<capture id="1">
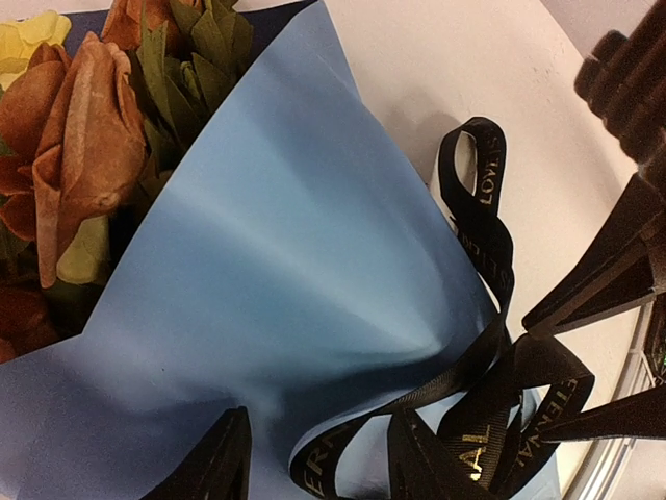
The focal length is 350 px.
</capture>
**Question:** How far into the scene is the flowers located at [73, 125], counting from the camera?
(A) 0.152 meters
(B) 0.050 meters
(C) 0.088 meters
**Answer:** B

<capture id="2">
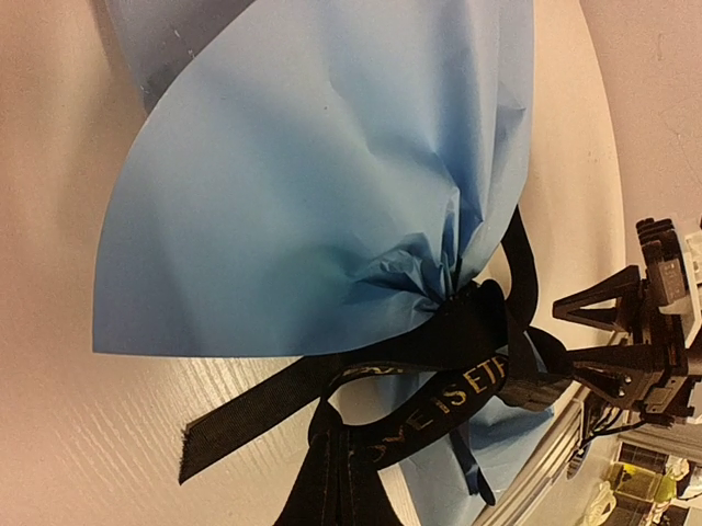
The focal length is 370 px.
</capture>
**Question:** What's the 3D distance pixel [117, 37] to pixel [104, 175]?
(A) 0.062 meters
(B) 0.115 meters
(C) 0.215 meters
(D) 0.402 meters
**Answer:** A

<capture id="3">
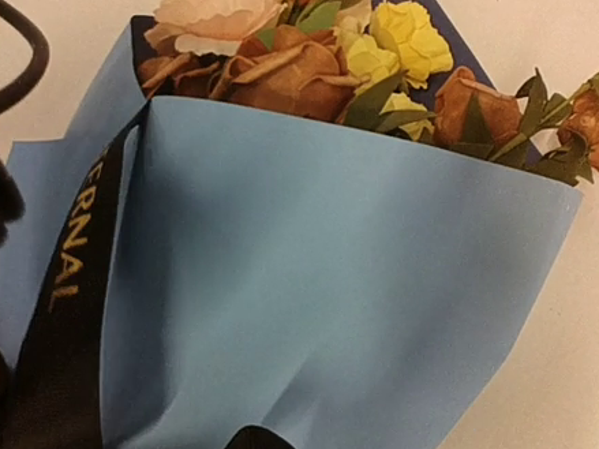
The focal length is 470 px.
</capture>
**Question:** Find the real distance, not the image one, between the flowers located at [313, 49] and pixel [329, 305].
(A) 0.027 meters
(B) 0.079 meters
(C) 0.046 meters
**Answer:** B

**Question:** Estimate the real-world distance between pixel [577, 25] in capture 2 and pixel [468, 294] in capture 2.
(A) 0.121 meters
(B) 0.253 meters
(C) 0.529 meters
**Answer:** C

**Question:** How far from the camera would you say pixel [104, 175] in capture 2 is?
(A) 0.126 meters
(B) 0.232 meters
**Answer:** A

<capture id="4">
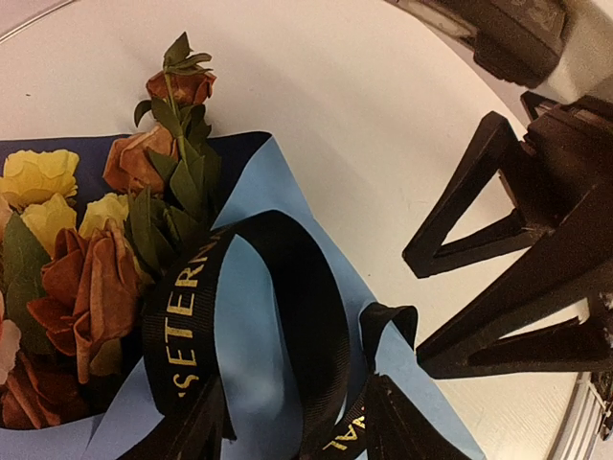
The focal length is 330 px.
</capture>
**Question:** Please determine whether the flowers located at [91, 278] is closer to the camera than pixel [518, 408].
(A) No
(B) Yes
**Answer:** B

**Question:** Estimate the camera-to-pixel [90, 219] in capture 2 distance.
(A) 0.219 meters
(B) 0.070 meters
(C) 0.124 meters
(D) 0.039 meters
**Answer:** C

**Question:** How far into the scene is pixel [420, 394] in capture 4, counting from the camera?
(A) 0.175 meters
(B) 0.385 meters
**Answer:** A

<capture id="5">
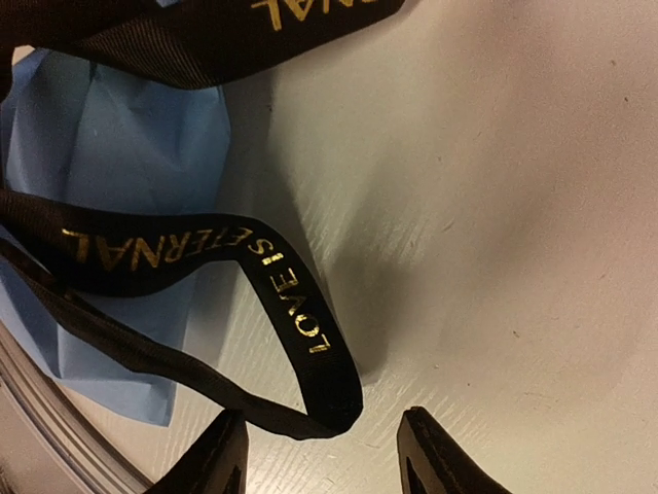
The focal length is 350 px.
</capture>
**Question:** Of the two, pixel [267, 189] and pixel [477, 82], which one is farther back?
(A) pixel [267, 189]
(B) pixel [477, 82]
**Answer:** A

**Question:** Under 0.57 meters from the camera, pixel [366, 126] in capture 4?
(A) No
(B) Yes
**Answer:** B

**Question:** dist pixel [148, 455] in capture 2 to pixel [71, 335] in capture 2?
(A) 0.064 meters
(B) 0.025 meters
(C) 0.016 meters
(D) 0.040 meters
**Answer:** A

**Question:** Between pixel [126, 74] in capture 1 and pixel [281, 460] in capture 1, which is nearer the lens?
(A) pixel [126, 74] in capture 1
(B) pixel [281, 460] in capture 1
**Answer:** A

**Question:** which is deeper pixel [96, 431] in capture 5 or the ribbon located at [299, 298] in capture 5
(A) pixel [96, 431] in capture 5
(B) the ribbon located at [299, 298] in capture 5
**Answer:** A

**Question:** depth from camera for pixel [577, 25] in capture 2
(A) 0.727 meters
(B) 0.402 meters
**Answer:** B

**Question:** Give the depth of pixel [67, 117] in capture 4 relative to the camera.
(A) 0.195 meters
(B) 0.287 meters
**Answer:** A

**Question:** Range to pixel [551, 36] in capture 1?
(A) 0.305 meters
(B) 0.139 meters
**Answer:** A

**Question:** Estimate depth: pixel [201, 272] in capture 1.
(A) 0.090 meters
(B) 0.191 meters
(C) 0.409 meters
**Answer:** A

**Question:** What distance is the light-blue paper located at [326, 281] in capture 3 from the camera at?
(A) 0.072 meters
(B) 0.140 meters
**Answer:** B

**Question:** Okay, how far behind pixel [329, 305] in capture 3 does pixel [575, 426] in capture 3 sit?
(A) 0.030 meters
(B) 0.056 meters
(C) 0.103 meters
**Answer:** A

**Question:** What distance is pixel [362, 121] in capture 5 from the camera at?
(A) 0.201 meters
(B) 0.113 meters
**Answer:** B

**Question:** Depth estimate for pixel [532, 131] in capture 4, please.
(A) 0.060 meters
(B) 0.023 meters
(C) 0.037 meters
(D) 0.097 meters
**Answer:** D

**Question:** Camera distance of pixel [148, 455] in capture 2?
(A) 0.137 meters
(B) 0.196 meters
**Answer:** A

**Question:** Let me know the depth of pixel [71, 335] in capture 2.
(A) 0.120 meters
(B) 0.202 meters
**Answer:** A

